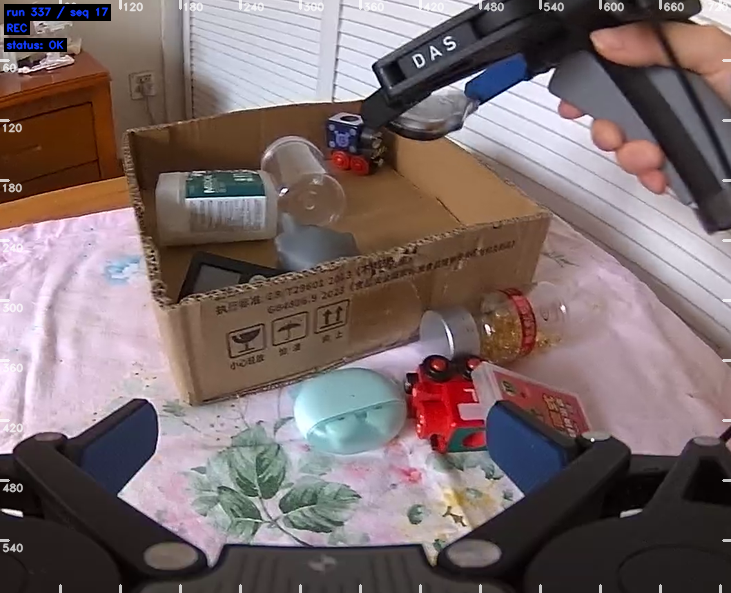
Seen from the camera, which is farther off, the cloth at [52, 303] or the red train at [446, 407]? cloth
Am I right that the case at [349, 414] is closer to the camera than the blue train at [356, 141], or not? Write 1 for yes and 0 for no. 1
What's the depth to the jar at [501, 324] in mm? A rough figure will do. 303
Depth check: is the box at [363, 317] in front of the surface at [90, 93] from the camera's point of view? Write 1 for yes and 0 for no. 1
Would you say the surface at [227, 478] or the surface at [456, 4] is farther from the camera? surface at [456, 4]
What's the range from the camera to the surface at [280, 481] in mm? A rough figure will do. 247
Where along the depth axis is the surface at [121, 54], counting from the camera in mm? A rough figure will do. 1298
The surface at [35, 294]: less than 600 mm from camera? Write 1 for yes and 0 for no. 1
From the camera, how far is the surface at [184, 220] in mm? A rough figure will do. 330
